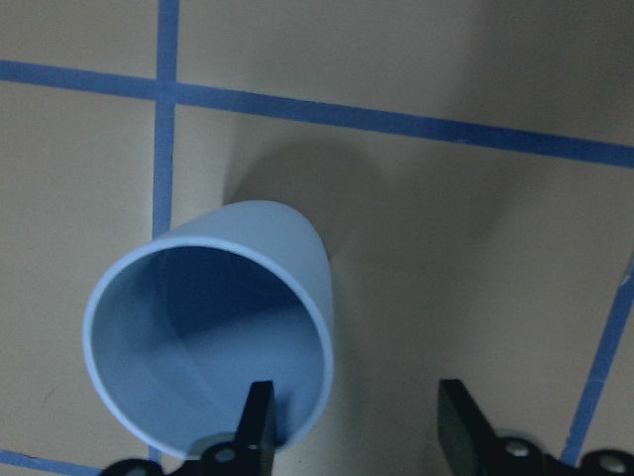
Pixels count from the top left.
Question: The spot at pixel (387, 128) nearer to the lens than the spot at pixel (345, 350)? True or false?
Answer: true

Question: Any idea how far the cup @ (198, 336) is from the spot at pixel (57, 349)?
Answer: Roughly 131 mm in a straight line.

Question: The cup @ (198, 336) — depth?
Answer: 207 mm.

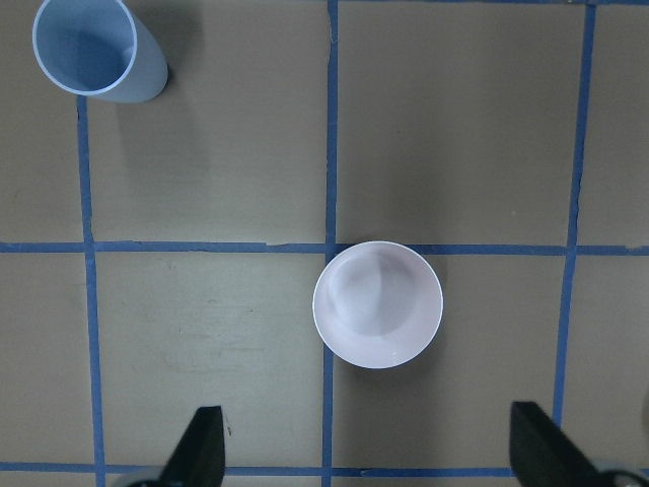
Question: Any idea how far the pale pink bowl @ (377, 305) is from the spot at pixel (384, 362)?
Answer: Roughly 58 mm in a straight line.

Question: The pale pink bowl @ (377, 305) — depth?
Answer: 470 mm.

